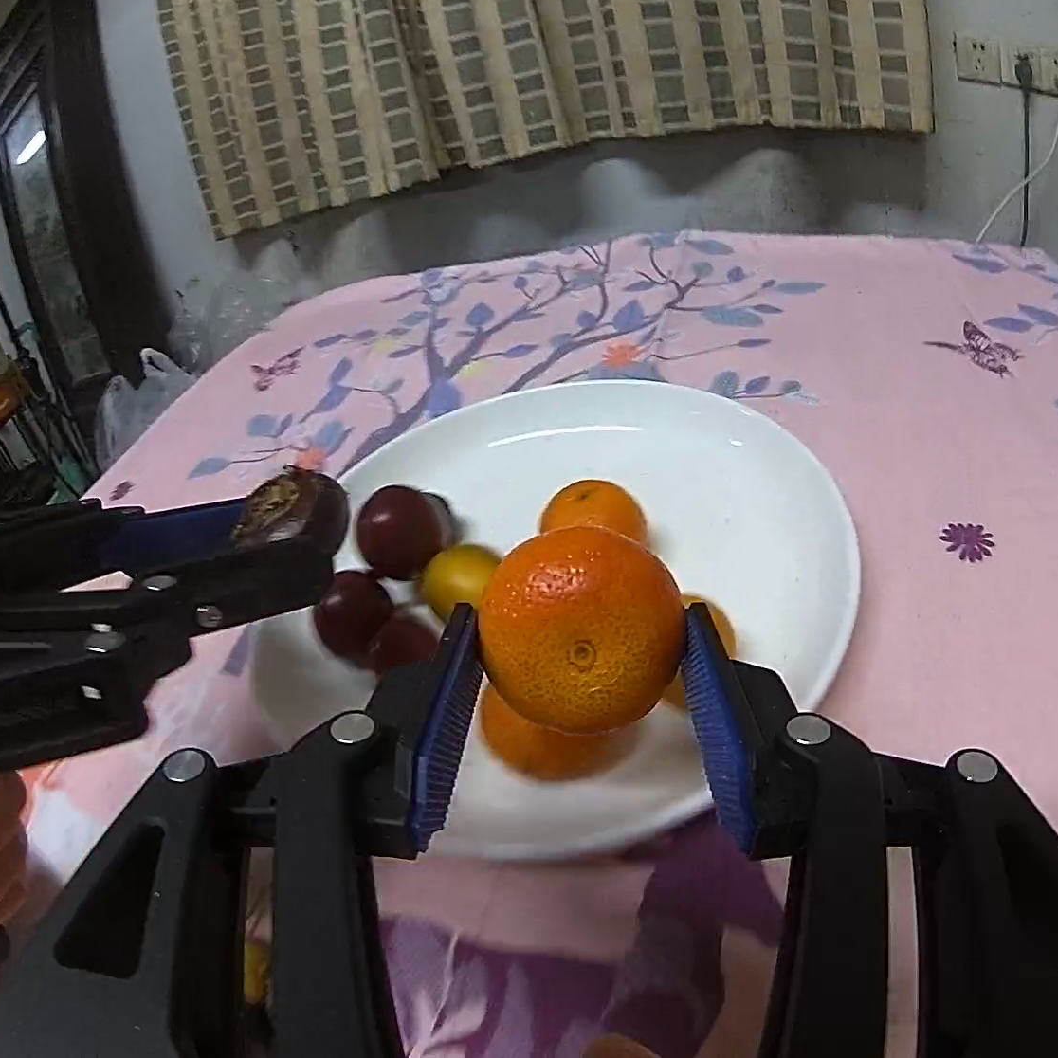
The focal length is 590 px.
A rangefinder aimed at the orange at (581, 614) accidentally measured the yellow fruit at (455, 576) instead. Is the resulting reading for the orange at (581, 614) too high or too low?

too high

Does `assert z(the yellow fruit at (455, 576)) <= z(the orange at (581, 614))` pass, with z the distance along the camera's optical axis?

no

